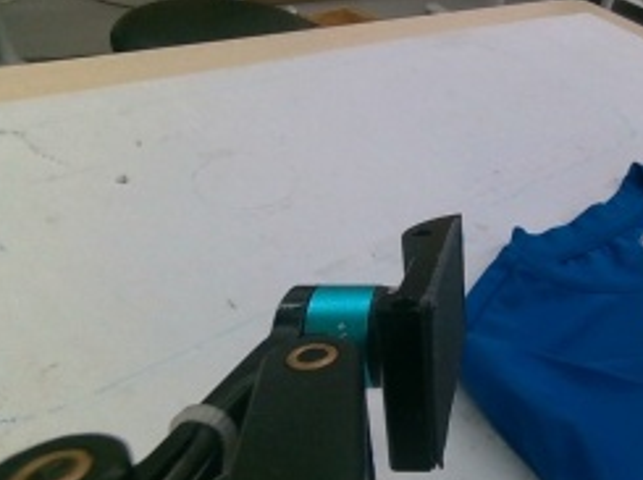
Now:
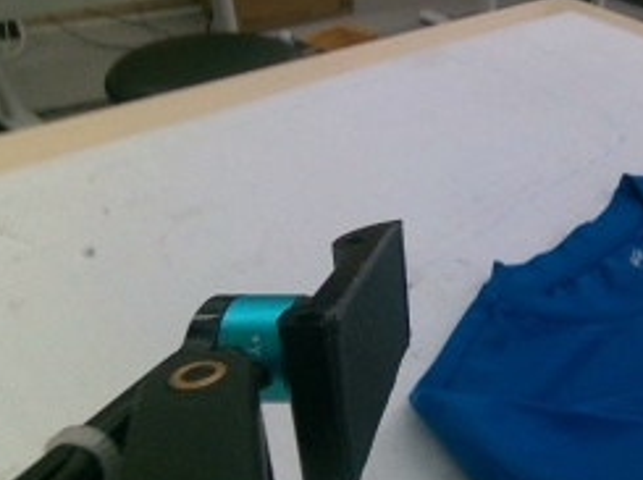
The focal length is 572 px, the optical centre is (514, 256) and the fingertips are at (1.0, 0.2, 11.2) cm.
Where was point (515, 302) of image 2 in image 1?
[532, 266]
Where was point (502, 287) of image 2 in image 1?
[521, 250]
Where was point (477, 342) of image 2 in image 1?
[496, 297]
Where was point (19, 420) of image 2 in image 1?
[60, 325]
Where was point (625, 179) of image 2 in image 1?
[635, 168]
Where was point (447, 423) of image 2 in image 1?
[469, 362]
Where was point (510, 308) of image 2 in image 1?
[528, 270]
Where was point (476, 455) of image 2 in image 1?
[497, 391]
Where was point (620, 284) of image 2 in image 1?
[629, 261]
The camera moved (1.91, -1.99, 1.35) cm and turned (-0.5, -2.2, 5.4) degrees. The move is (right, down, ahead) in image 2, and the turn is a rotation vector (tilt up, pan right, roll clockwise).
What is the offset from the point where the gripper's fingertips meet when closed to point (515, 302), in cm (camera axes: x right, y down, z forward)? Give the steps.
Same point in image 1: (532, 266)
Lens distortion: small
Without the rotation = (532, 266) rotated by (0.5, 2.2, -5.4) degrees = (555, 258)
Parallax in y = 258 - 302 = -44 px
Pixels from centre = 258 - 256 = 2 px
Depth = (focal length * move down - pixels from centre * move ahead) / parallax = (572 * (-1.99) - 2 * 1.35) / (-44) = (-1138.28 - 2.7) / (-44) = -1140.98 / (-44) = 25.9 cm
Right of the camera = (x - centre x) * depth / focal length = (515 - 514) * 25.9 / 572 = 0.0 cm
Down from the camera = (y - centre y) * depth / focal length = (302 - 256) * 25.9 / 572 = 2.1 cm
From the fingertips = (right, down, depth) - fingertips = (0.0, 2.1, 25.9) - (1.0, 0.2, 11.2) = (-1.0, 1.9, 14.7) cm
Between the fingers? no
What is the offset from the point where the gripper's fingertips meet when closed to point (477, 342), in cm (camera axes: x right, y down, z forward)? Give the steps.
Same point in image 1: (496, 297)
Lens distortion: small
Without the rotation = (496, 297) rotated by (0.5, 2.2, -5.4) degrees = (522, 292)
Parallax in y = 292 - 342 = -50 px
Pixels from centre = 292 - 256 = 36 px
Depth = (focal length * move down - pixels from centre * move ahead) / parallax = (572 * (-1.99) - 36 * 1.35) / (-50) = (-1138.28 - 48.6) / (-50) = -1186.88 / (-50) = 23.7 cm
Right of the camera = (x - centre x) * depth / focal length = (477 - 514) * 23.7 / 572 = -1.5 cm
Down from the camera = (y - centre y) * depth / focal length = (342 - 256) * 23.7 / 572 = 3.6 cm
From the fingertips = (right, down, depth) - fingertips = (-1.5, 3.6, 23.7) - (1.0, 0.2, 11.2) = (-2.5, 3.4, 12.5) cm
Between the fingers? no
